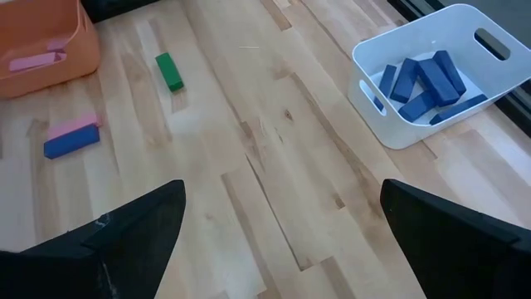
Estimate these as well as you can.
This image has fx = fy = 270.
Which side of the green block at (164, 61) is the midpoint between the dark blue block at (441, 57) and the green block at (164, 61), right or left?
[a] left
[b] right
b
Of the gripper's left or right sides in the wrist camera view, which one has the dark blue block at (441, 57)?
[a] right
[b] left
a
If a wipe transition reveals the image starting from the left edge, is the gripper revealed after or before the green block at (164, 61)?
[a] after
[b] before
a
